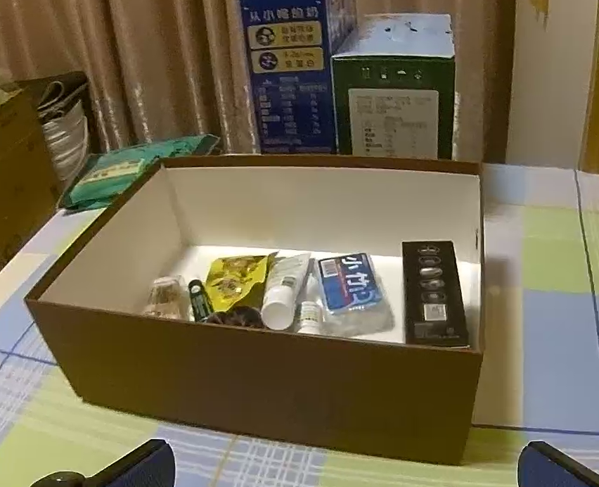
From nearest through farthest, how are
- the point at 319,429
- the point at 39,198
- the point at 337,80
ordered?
the point at 319,429 → the point at 337,80 → the point at 39,198

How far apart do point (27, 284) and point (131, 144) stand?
126.6 centimetres

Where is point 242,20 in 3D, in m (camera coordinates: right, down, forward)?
(-0.063, -0.239, 0.523)

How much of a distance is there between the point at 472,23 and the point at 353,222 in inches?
41.99

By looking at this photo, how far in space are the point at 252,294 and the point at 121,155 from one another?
418 mm

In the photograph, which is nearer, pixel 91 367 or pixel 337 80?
pixel 91 367

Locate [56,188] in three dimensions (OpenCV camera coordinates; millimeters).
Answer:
(-766, -193, 1535)

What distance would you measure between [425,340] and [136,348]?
20.4 cm

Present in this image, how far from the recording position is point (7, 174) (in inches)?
50.10

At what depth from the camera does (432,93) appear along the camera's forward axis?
0.513 metres

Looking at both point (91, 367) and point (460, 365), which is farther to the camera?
point (91, 367)

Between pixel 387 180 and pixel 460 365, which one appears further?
pixel 387 180

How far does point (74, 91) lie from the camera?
158.0cm

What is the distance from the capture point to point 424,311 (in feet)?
1.199

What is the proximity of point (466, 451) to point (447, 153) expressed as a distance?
0.321 meters

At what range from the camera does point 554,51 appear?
837 millimetres

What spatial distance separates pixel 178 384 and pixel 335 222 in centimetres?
25.1

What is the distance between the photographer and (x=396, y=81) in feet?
1.694

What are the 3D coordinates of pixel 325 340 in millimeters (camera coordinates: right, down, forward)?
(15, 56, 301)

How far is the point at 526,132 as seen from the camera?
1.151m

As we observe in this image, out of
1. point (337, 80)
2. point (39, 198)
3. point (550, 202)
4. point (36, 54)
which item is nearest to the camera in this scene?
point (337, 80)

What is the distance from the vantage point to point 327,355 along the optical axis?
0.308 meters

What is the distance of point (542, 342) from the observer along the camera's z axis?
1.412 feet
